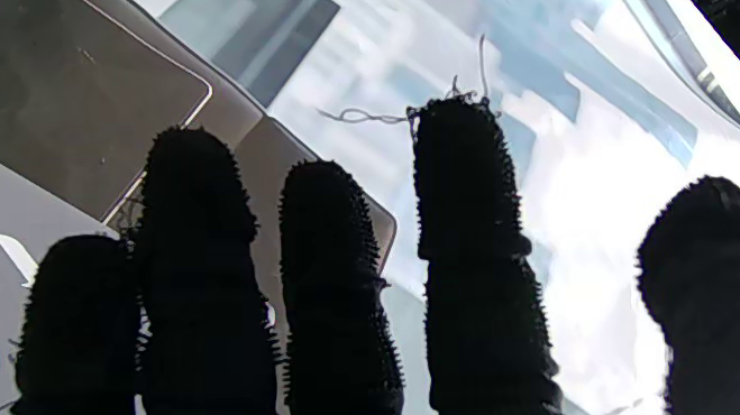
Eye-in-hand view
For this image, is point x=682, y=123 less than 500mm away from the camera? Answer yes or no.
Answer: No.
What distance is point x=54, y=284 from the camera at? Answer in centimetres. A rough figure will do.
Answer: ~10cm.
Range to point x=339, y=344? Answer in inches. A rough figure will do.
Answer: ~4in.
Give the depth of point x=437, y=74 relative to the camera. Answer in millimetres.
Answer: ~735mm.
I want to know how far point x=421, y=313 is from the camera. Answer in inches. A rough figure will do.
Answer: ~23in.
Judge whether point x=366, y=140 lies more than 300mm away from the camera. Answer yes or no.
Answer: Yes.
